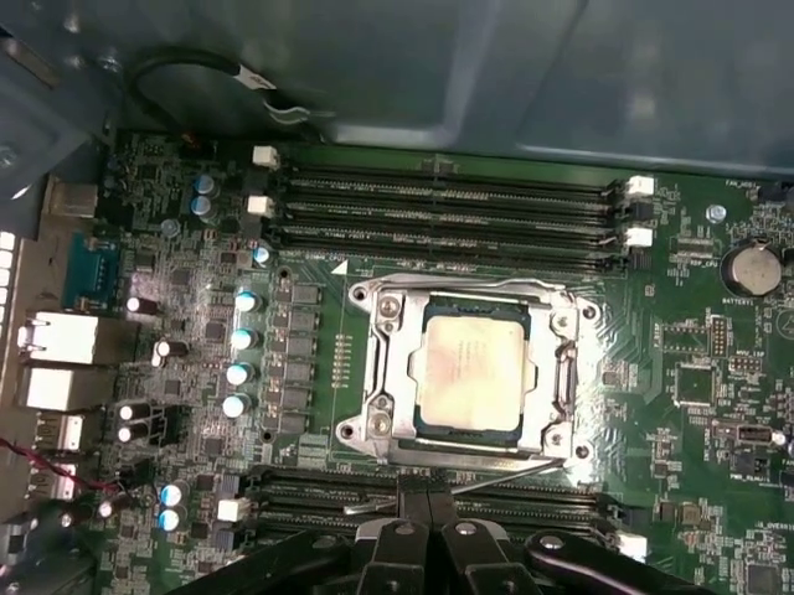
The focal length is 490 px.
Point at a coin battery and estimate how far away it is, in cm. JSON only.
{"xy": [751, 265], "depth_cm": 19.8}
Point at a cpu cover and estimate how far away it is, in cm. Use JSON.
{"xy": [379, 360], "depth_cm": 19.5}
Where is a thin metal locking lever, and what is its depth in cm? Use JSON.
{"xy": [510, 476], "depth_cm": 19.3}
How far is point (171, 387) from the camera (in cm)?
19.8
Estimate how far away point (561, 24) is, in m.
0.13
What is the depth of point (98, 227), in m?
0.20
